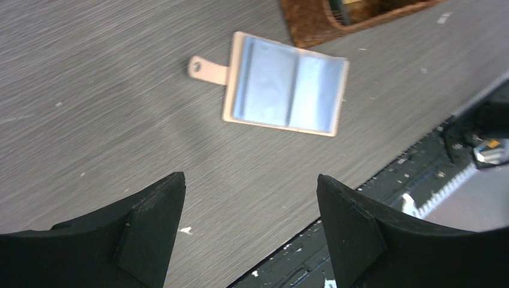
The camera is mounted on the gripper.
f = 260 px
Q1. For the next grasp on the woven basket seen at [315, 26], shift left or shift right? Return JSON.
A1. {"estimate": "right"}

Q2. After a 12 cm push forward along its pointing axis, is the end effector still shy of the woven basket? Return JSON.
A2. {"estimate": true}

